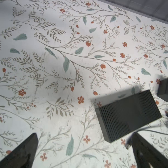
Q: Depth check: which is nearer the camera, the surface at (114, 37) or the switch seen at (128, 114)?
A: switch seen at (128, 114)
Q: Could you estimate how far the surface at (86, 33) is from the camera? (Unit: millimeters) No need to be exact. Number only.
A: 280
Q: Distance of the surface at (49, 107) from the lens? (Unit: millimeters) No need to be exact. Number only.
A: 206
Q: From the camera's point of view, is the surface at (23, 60) or the surface at (73, 32) farther away?
A: surface at (73, 32)
Q: Can you tell how far the surface at (106, 60) is from the camera? (Unit: millimeters) No need to be exact. Number only.
A: 265
Q: In three-dimensional space, how far apart are the switch seen at (128, 114) and the surface at (86, 33)? (Unit: millimeters) No need to be exact. Number only.
A: 234
Q: The surface at (117, 32) closer than 200mm to the lens?
A: nope
